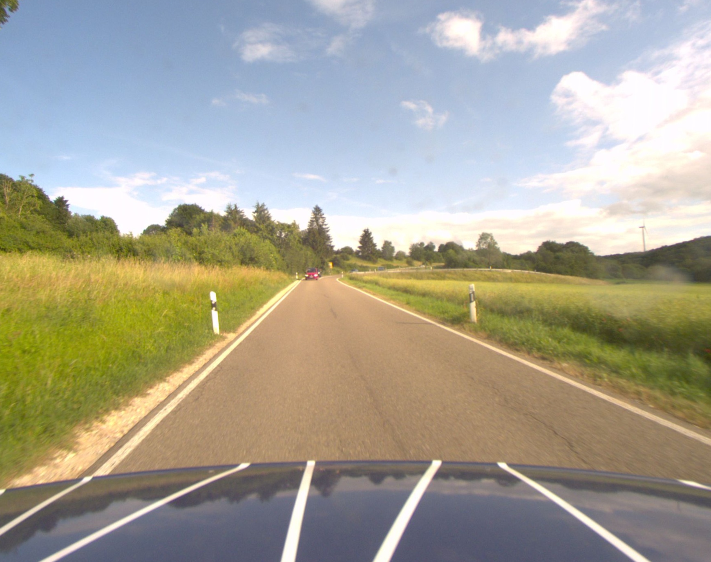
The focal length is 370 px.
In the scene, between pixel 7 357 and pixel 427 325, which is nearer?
pixel 7 357

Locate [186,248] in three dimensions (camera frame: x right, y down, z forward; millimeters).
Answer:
(-10585, -1985, 21886)

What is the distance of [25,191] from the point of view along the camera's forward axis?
39.4 meters

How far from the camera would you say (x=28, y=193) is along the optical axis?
40.5 m

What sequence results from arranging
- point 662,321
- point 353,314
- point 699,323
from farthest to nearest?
1. point 353,314
2. point 662,321
3. point 699,323

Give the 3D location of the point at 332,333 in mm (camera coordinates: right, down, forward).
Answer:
(-679, 1358, 9673)

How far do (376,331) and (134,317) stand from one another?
5.93m

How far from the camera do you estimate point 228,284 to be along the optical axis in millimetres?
18313

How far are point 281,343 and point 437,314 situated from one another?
240 inches

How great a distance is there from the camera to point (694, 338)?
21.1ft

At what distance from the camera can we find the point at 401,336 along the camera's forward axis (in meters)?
9.10

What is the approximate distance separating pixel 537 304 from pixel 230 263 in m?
19.9

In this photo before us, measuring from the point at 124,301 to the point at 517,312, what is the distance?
410 inches

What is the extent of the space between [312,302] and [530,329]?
11.4m

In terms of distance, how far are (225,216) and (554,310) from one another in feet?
200

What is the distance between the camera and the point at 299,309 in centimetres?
1557

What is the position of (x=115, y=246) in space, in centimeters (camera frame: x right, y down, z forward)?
(-1395, -200, 1991)

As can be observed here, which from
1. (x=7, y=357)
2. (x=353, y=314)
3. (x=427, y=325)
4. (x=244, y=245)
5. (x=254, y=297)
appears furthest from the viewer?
(x=244, y=245)

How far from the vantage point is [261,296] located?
20.8 metres

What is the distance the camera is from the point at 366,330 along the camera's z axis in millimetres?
9961

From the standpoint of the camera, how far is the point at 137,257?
19.7 meters

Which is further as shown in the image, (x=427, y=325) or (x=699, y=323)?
(x=427, y=325)

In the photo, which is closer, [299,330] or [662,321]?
[662,321]
